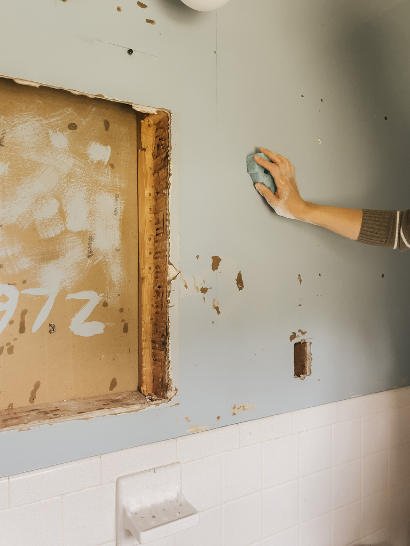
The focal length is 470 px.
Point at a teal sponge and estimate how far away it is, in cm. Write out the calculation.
Pixel: (260, 172)
Endpoints: (249, 156), (274, 192)
Apparent size = √((274 - 249)² + (192 - 156)²) = 44 px
Real size ≈ 9.5 cm
Depth = focal length × real size / apparent size = 470 × 9.5 / 44 = 101.5 cm
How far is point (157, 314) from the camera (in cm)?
93.8
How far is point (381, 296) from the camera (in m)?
1.221
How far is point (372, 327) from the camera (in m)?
1.206
